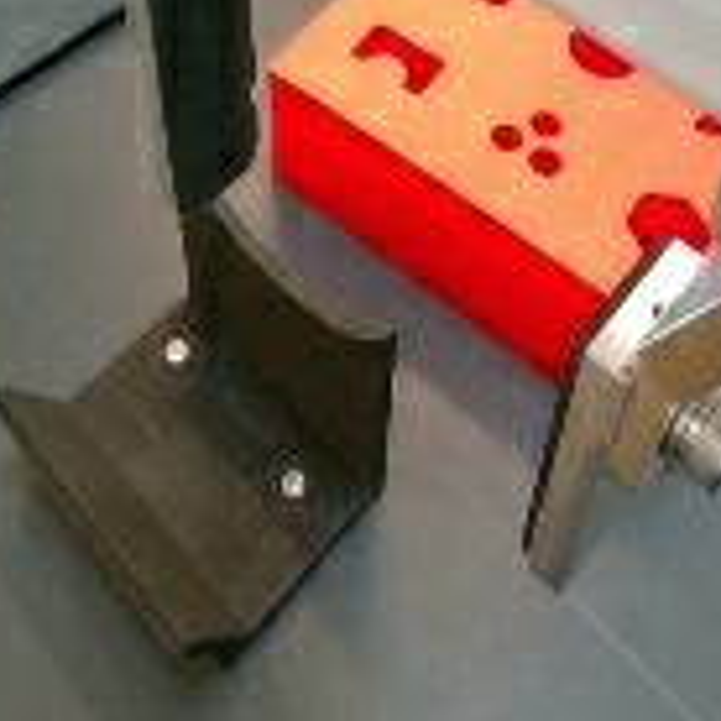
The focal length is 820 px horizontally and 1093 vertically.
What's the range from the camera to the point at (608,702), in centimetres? 29.9
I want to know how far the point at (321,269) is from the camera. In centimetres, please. 40.6
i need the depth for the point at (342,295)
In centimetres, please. 39.7
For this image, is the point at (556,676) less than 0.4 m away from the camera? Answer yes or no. yes
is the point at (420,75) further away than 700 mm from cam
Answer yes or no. no
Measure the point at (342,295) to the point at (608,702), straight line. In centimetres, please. 18.5
